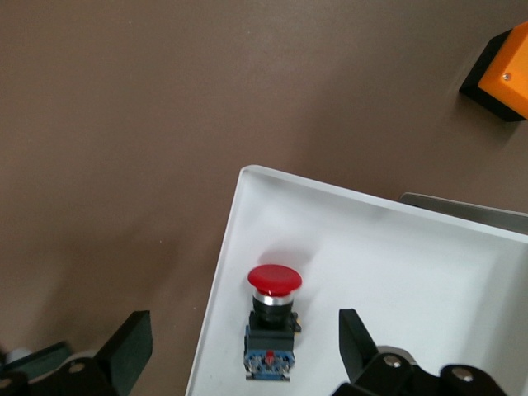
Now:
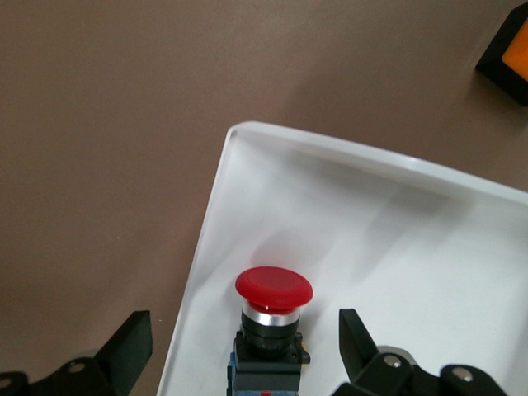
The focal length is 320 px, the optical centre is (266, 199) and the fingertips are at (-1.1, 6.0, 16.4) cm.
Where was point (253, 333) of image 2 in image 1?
[260, 310]
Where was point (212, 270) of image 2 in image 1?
[231, 268]
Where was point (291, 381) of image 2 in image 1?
[288, 344]
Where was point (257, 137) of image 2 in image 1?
[261, 173]
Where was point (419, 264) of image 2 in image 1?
[389, 262]
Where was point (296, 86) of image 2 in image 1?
[301, 114]
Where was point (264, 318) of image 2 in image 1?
[268, 300]
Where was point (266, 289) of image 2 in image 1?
[269, 280]
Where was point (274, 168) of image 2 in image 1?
[277, 195]
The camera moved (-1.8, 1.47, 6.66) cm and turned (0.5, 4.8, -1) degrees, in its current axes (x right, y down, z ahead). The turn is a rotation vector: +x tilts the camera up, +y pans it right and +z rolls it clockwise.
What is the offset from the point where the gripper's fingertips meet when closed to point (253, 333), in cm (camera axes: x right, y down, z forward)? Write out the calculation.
Same point in image 1: (260, 310)
Lens distortion: small
With the camera's turn undone = (260, 310) rotated by (-0.5, -4.8, 1) degrees = (231, 313)
Parallax in x = 231 - 253 = -22 px
Pixels from centre = 231 - 266 = -35 px
Depth = (focal length × move right - pixels from centre × move ahead) / parallax = (320 × (-1.8) - (-35) × 6.66) / (-22) = (-576 - (-233.1)) / (-22) = -342.9 / (-22) = 15.6 cm
Right of the camera = (x - centre x) × depth / focal length = (253 - 266) × 15.6 / 320 = -0.6 cm
Down from the camera = (y - centre y) × depth / focal length = (333 - 199) × 15.6 / 320 = 6.5 cm
From the fingertips = (right, down, depth) - fingertips = (-0.6, 6.5, 15.6) - (-1.1, 6.0, 16.4) = (0.5, 0.5, -0.8) cm
Would closing now pinch that exact spot? yes
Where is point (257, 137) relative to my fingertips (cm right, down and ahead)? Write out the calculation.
Same point in image 1: (261, 173)
Lens distortion: small
With the camera's turn undone = (261, 173) rotated by (-0.5, -4.8, 1) degrees = (235, 175)
Parallax in y = 175 - 137 = 38 px
Pixels from centre = 175 - 199 = -24 px
Depth = (focal length × move down - pixels from centre × move ahead) / parallax = (320 × 1.47 - (-24) × 6.66) / 38 = (470.4 - (-159.84)) / 38 = 630.24 / 38 = 16.6 cm
Right of the camera = (x - centre x) × depth / focal length = (257 - 266) × 16.6 / 320 = -0.5 cm
Down from the camera = (y - centre y) × depth / focal length = (137 - 199) × 16.6 / 320 = -3.2 cm
From the fingertips = (right, down, depth) - fingertips = (-0.5, -3.2, 16.6) - (-1.1, 6.0, 16.4) = (0.6, -9.2, 0.2) cm
Would closing now pinch that exact spot? no
